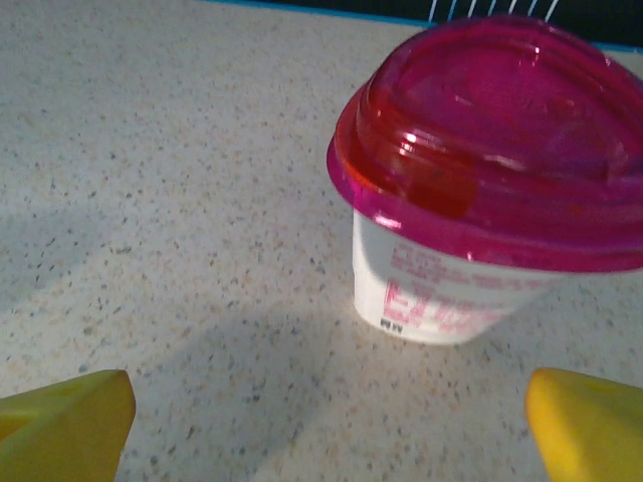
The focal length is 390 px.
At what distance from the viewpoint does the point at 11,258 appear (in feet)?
0.64

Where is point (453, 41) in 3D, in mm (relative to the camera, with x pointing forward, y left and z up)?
(122, -41, 64)

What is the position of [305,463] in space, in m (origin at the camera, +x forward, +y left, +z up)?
(0.150, 0.007, -0.084)

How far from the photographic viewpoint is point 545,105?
0.10m

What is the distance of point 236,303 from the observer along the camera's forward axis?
7.39 inches

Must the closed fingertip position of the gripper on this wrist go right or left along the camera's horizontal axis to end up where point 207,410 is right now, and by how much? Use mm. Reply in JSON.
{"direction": "left", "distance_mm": 48}

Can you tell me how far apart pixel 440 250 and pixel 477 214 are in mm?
13

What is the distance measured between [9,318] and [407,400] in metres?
0.18

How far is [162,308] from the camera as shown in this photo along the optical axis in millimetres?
184

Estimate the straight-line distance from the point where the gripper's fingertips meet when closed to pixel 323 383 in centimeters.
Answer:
7.9

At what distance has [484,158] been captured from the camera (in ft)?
0.31

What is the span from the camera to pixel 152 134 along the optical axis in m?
0.25

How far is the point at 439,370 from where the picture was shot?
175 millimetres

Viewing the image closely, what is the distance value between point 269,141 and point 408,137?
6.85 inches

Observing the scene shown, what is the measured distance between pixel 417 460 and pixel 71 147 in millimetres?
259

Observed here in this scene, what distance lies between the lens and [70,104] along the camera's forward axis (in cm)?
26.7

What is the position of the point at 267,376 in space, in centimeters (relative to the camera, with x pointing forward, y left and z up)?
(16.9, 2.4, -5.6)

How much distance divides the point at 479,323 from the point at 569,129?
0.08 meters

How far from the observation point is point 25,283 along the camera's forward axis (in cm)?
18.7

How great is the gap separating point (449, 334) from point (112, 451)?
0.13 metres

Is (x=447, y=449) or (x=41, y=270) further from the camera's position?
(x=41, y=270)

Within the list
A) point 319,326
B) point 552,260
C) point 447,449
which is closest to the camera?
point 552,260

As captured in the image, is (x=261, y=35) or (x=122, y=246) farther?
(x=261, y=35)

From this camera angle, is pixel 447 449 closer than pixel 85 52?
Yes

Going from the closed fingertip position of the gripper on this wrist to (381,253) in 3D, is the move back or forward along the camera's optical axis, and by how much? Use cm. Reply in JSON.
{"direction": "forward", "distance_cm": 3.8}

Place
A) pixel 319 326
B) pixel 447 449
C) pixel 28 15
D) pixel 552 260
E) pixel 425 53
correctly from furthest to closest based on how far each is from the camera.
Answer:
pixel 28 15 → pixel 319 326 → pixel 447 449 → pixel 425 53 → pixel 552 260

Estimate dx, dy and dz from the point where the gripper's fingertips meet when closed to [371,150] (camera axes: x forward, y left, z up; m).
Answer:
(0.011, -0.011, 0.060)
